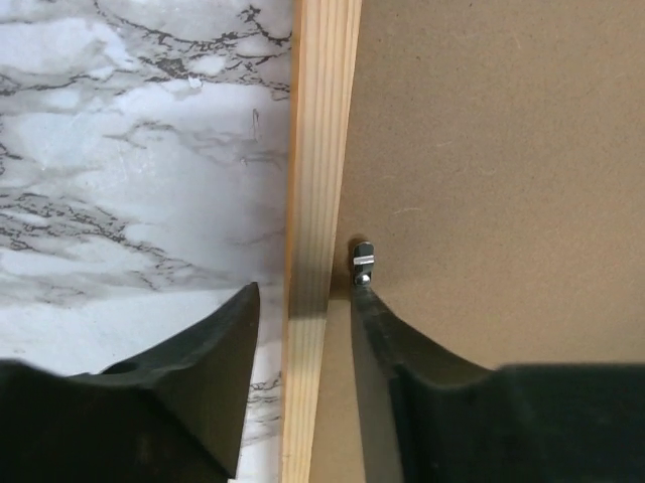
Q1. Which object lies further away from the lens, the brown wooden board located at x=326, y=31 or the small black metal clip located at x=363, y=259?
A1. The small black metal clip is further.

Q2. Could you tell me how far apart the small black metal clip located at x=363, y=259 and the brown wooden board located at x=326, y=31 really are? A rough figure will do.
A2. 78 mm

